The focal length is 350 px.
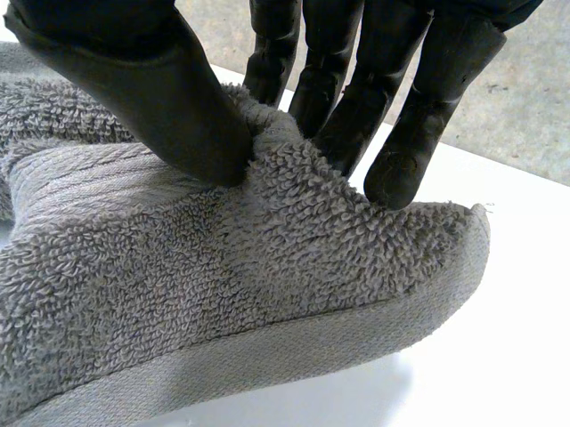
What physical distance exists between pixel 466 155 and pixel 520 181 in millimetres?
89

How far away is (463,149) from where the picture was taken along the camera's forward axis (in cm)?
59.8

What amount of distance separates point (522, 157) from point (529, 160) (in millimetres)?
12

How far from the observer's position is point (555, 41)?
0.498 meters

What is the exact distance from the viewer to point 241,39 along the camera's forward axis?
67.2 centimetres

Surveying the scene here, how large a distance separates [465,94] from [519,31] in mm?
106

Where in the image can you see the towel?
(223, 267)

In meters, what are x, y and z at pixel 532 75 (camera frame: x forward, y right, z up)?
(0.523, 0.377, 0.204)

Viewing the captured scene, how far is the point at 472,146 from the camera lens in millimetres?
592

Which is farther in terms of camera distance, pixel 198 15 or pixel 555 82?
pixel 198 15

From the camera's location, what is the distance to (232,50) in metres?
0.688

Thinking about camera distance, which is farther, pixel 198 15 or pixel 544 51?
pixel 198 15

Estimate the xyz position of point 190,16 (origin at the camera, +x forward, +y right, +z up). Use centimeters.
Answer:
(69.3, -18.2, 38.7)

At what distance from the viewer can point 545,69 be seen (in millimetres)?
515

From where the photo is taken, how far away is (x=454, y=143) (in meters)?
0.601

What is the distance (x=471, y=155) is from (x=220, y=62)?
1.648ft

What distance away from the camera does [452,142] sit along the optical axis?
1.974 feet
